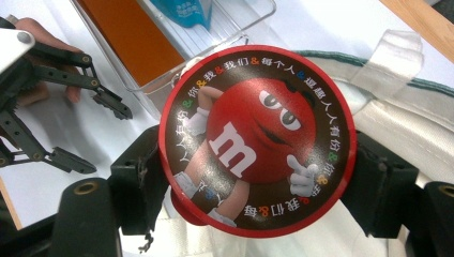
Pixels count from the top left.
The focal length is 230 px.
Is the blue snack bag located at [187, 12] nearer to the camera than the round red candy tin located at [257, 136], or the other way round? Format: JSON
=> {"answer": "round red candy tin"}
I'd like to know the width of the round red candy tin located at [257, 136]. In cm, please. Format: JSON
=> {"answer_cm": 6.8}
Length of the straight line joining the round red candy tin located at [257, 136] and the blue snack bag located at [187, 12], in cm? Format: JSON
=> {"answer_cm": 24.5}
